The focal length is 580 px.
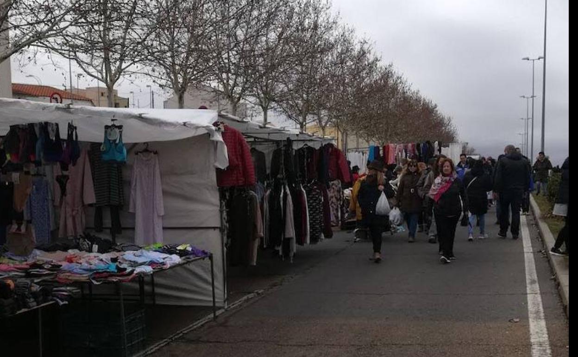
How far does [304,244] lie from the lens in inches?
382

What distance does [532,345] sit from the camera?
5.45 m

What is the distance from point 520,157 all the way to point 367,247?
12.4 ft

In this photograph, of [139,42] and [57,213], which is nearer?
[57,213]

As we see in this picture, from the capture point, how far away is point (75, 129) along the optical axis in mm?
6887

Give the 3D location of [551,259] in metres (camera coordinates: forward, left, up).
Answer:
(9.32, -4.20, -1.30)

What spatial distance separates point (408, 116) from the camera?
41969 mm

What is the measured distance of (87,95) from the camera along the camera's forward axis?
57.3m

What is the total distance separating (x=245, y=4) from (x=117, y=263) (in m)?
11.5

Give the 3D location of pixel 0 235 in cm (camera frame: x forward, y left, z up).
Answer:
(726, 360, -71)

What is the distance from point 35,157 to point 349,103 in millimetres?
21940

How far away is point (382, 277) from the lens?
29.4 ft

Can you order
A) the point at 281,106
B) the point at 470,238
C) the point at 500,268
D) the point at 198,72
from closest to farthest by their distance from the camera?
1. the point at 500,268
2. the point at 470,238
3. the point at 198,72
4. the point at 281,106

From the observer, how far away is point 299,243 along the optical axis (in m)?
9.68

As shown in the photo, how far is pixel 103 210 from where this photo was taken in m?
7.62

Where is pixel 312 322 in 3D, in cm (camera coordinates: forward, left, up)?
(649, -27, -161)

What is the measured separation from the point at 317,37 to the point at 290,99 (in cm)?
370

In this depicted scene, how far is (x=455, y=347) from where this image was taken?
5465 millimetres

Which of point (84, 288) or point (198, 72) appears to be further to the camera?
point (198, 72)

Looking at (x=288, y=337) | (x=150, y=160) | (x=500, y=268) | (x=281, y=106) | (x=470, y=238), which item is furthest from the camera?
(x=281, y=106)

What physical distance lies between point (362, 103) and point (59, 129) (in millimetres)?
23443

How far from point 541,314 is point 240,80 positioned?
1474 centimetres

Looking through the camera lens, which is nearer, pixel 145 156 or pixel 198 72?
pixel 145 156
